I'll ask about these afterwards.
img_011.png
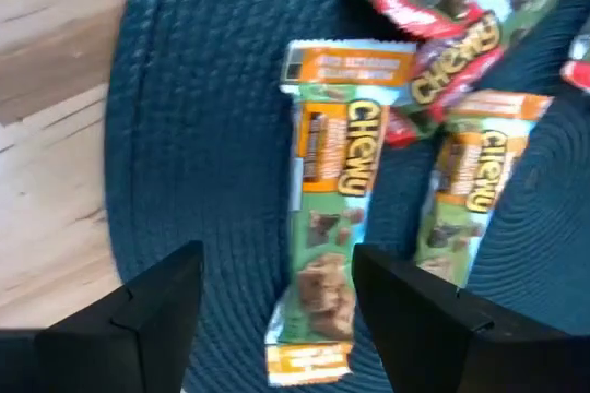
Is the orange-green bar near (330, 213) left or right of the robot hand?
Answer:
Right
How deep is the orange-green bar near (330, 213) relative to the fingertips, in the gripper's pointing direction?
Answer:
0.030 m
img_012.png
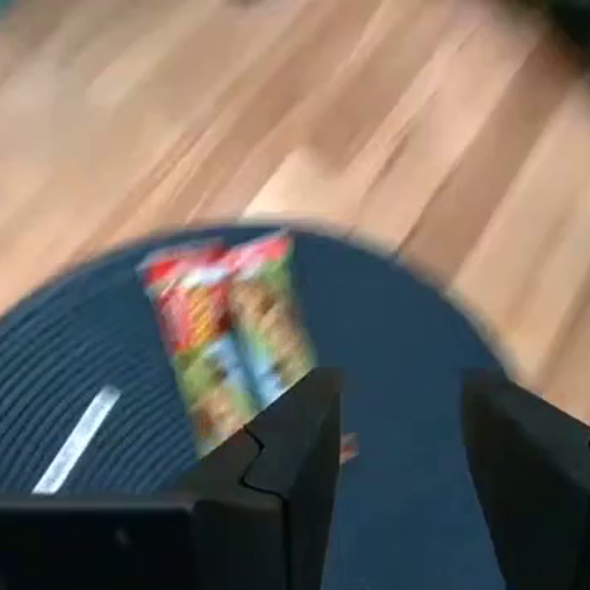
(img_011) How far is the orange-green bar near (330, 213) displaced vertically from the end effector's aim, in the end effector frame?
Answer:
Up 0.004 m
